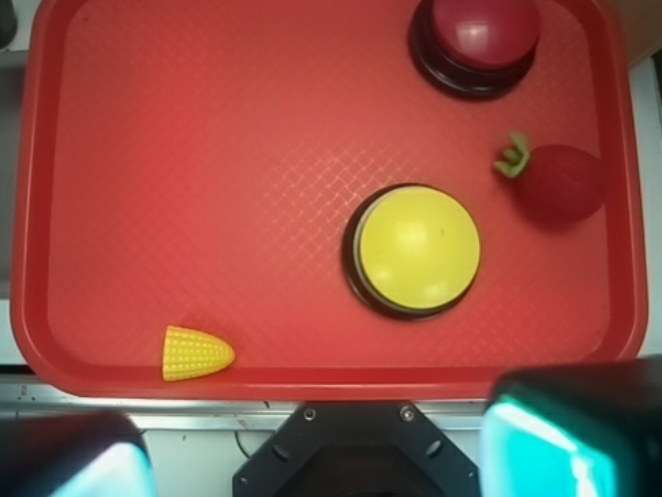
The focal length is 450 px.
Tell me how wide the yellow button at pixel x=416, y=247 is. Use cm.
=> 7.0 centimetres
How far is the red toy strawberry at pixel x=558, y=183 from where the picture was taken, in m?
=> 0.257 metres
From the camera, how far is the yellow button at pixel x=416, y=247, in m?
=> 0.256 metres
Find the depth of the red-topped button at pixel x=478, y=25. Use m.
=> 0.264 metres
